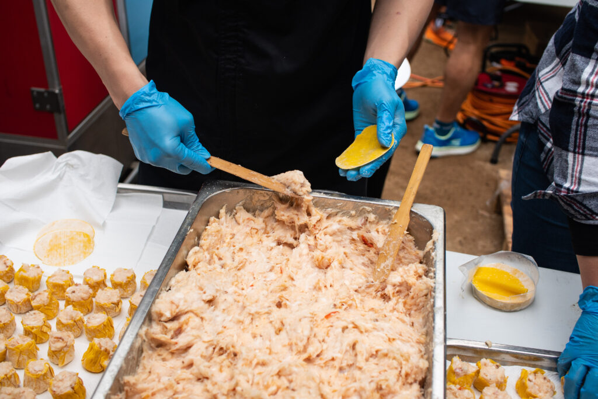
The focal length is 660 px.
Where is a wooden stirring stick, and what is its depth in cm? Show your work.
Position in the image: (244, 174)
Edge pixels: (124, 128), (298, 195)
Apparent span = sqrt((298 - 124)**2 + (195 - 128)**2) = 186 px
True span ~ 26.7 cm
Distance from the camera = focal length * true span / apparent span = 660 * 26.7 / 186 = 94.7 cm
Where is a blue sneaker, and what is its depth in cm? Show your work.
Position in the image: (449, 141)
Edge pixels: (417, 142), (480, 141)
Apparent span = sqrt((480 - 417)**2 + (142 - 141)**2) = 63 px
True span ~ 21.9 cm
Distance from the camera = focal length * true span / apparent span = 660 * 21.9 / 63 = 229.4 cm
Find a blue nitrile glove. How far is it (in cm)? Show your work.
Position in the image: (376, 111)
Edge pixels: (369, 176), (379, 60)
Apparent span = sqrt((379 - 369)**2 + (176 - 60)**2) = 116 px
True span ~ 17.3 cm
Distance from the camera = focal length * true span / apparent span = 660 * 17.3 / 116 = 98.4 cm
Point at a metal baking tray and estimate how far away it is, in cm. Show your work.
Position in the image: (501, 353)
Edge pixels: (447, 347), (555, 360)
Apparent span = sqrt((555 - 447)**2 + (360 - 347)**2) = 109 px
True span ~ 14.5 cm
Distance from the camera = focal length * true span / apparent span = 660 * 14.5 / 109 = 87.8 cm
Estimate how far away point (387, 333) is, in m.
0.817
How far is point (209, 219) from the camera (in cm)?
95.3
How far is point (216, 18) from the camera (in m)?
0.979
